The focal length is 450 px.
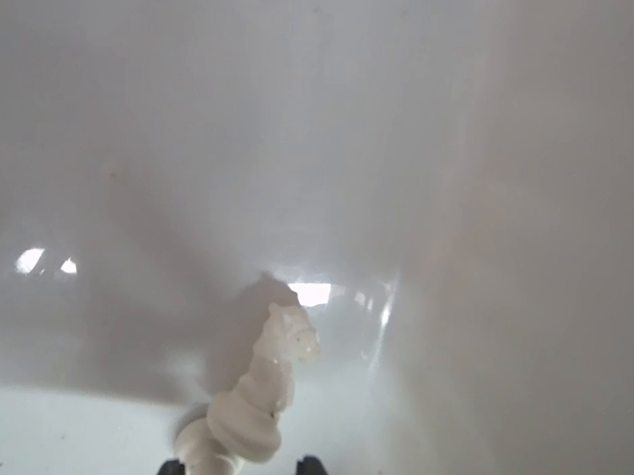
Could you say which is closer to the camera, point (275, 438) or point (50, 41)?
point (50, 41)

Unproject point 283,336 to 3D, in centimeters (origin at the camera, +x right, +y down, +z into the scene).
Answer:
(-0.9, 2.1, 10.4)

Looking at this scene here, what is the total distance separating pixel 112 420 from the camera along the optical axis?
104 millimetres

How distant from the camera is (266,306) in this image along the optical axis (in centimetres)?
10.3

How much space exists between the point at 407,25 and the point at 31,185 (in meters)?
0.075

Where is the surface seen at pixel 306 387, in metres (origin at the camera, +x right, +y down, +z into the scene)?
(-0.004, 0.035, 0.115)

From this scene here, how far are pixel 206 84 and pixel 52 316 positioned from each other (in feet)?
0.184

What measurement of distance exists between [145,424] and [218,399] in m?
0.020

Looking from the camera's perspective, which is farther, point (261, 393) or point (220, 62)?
point (261, 393)

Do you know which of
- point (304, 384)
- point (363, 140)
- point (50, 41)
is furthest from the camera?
point (304, 384)

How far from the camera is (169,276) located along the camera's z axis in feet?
0.307

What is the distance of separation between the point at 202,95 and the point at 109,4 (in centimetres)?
2.1

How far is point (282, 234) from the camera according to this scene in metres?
0.097

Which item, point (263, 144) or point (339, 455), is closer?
point (263, 144)

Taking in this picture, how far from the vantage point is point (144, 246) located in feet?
0.293

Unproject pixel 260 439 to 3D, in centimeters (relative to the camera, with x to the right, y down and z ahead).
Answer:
(-1.4, 4.3, 10.4)

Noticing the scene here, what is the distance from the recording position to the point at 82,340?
94 millimetres

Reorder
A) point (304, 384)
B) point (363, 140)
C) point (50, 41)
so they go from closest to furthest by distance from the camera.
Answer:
1. point (50, 41)
2. point (363, 140)
3. point (304, 384)

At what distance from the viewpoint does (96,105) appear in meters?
0.076

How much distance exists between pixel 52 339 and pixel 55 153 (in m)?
0.039

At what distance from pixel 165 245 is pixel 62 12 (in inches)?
1.72

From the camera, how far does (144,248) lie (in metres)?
0.090

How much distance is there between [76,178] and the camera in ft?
0.263
